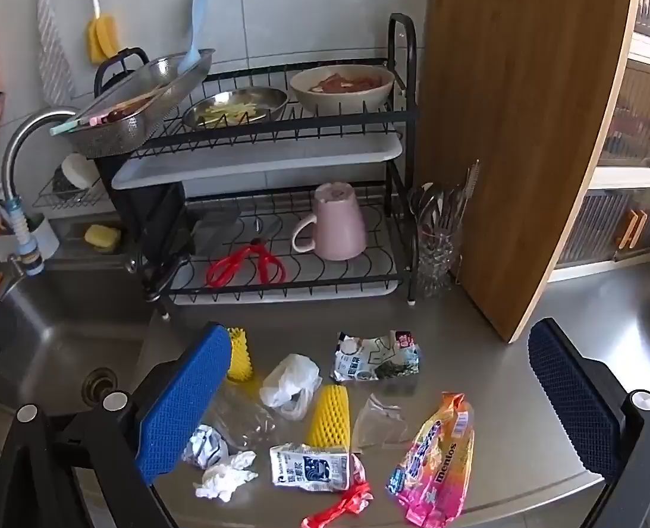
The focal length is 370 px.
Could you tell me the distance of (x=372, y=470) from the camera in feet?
1.235

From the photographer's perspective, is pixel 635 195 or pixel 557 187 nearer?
pixel 557 187

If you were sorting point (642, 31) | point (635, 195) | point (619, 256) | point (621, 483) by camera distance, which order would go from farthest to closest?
point (619, 256) → point (635, 195) → point (642, 31) → point (621, 483)

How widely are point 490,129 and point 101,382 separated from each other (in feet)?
3.128

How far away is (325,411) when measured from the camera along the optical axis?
408mm

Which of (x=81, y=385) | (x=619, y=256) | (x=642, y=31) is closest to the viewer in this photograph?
(x=642, y=31)

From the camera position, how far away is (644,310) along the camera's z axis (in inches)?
17.94

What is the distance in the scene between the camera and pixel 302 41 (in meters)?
0.506

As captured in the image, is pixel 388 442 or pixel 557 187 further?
pixel 388 442

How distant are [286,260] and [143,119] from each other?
33.1cm

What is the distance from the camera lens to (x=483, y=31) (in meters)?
0.361

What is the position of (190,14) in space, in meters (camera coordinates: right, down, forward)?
(-0.238, -0.391, 0.465)

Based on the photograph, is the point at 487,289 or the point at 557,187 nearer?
the point at 557,187

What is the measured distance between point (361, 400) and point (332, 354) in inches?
3.25

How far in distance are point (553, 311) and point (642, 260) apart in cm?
27.3

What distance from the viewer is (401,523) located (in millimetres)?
323

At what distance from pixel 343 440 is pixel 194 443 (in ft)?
0.562

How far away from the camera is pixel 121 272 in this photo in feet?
2.318

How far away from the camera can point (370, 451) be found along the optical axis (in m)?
0.394

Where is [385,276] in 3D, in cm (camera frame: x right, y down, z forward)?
(8.3, 1.8, 49.7)

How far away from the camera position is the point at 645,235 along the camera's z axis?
478 millimetres

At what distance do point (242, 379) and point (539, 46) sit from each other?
546mm

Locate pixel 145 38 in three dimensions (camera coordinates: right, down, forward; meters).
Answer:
(-0.325, -0.367, 0.486)
